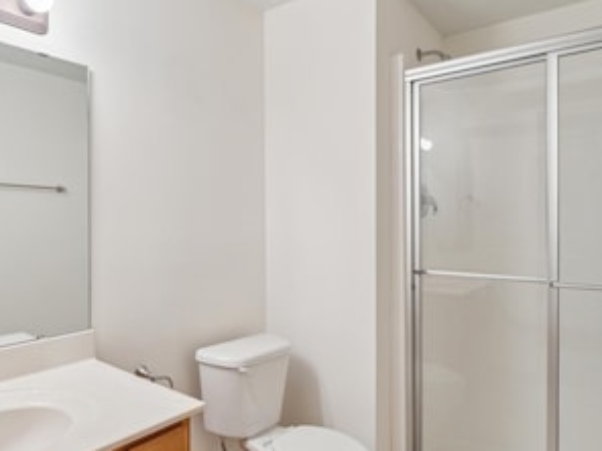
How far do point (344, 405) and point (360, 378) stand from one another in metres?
0.16

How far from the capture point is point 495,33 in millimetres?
2897

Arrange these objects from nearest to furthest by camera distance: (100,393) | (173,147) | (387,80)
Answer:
(100,393)
(173,147)
(387,80)

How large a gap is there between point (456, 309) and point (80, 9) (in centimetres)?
211

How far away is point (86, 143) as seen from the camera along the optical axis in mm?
1549

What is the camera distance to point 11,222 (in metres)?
1.34

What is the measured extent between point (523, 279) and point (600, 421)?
0.83 meters

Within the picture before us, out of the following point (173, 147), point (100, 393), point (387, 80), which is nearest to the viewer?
point (100, 393)

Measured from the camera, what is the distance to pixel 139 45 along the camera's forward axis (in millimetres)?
1747

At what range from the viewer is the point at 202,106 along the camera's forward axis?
2.04 metres

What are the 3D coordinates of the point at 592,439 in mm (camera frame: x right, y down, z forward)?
(1256, 959, 2360)

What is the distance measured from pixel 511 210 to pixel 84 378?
1998mm

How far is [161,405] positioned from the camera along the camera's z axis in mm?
1194

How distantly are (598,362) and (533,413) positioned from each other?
1.24ft

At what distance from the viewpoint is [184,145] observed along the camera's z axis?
1948 millimetres

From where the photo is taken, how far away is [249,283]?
7.64 feet

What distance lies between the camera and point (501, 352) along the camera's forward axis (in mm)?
2591

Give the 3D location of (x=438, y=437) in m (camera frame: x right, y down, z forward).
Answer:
(0.61, 1.00, 2.36)

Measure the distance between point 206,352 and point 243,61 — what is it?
4.61ft

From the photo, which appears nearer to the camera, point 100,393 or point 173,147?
point 100,393

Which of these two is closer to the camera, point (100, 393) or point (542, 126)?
point (100, 393)

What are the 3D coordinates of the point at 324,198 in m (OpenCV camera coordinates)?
(0.08, -0.13, 2.27)

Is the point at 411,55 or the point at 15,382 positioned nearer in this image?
the point at 15,382
